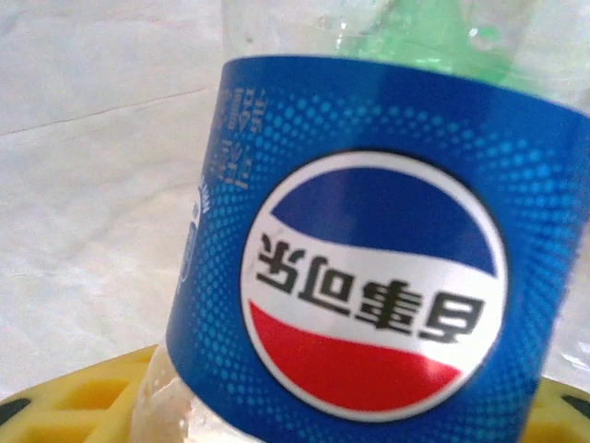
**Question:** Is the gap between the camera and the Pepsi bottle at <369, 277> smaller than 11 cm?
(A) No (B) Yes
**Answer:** B

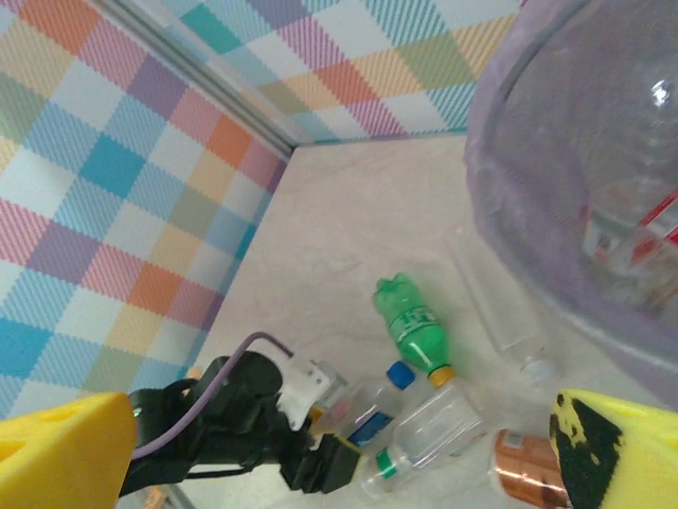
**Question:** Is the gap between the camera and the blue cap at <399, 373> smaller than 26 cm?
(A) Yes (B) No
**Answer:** B

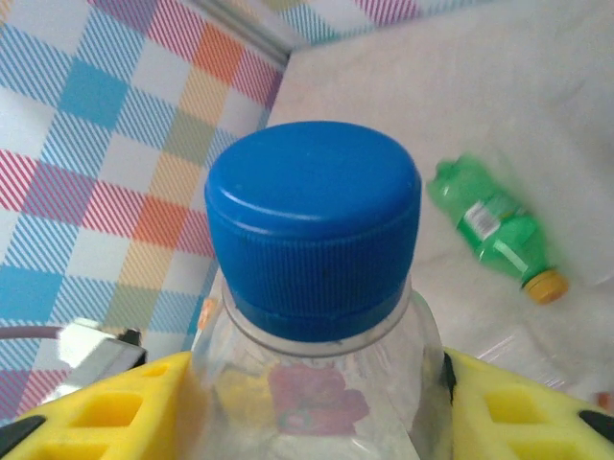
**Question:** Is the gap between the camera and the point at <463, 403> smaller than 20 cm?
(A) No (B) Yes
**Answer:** B

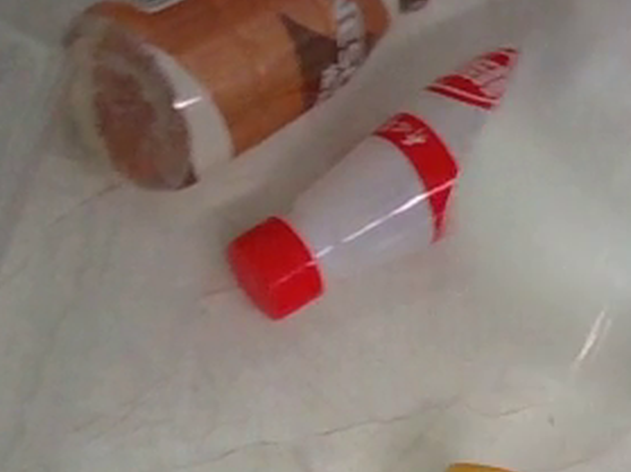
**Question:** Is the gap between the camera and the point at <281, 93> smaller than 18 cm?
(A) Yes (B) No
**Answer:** B

